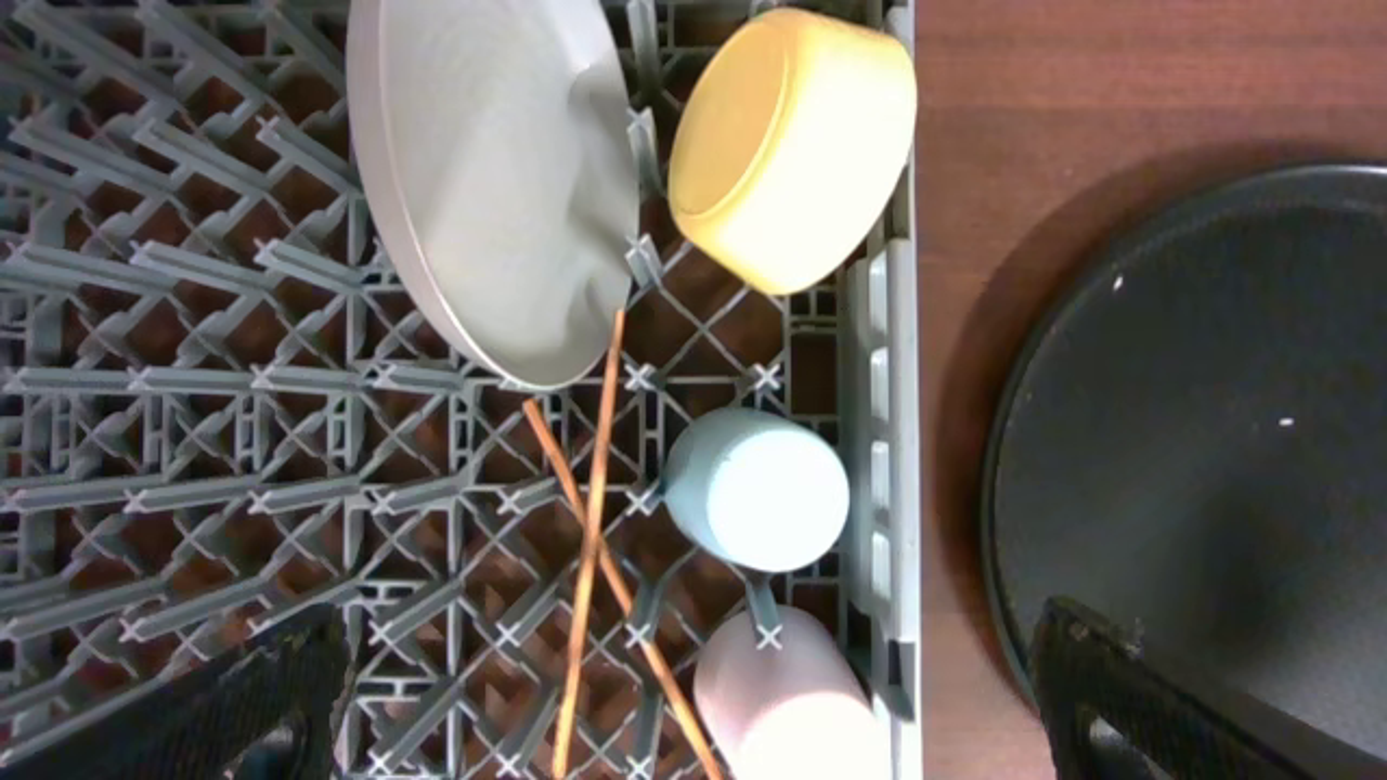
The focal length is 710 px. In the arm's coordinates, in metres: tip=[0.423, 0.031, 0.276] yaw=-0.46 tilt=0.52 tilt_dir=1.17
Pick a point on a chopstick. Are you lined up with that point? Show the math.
Chopstick: pixel (685, 718)
Spot straight below the gripper: (706, 510)
Error right in the image: about -0.010 m
Error up in the image: about -0.109 m
Image right, in the arm's axes = (cos(yaw), sin(yaw)) = (cos(-0.46), sin(-0.46)) = (0.896, -0.444)
Image up, in the arm's axes = (-sin(yaw), cos(yaw)) = (0.444, 0.896)
Move = error right * image right + error up * image up = -0.010 * (0.896, -0.444) + (-0.109) * (0.444, 0.896) = (-0.057, -0.093) m
Target = tip + move = (0.423, 0.031) + (-0.057, -0.093) = (0.366, -0.062) m
Distance to move = sqrt((-0.057)^2 + (-0.093)^2) = 0.109 m
Lined up (within 0.02 m)? 0.109 >= 0.02, so no
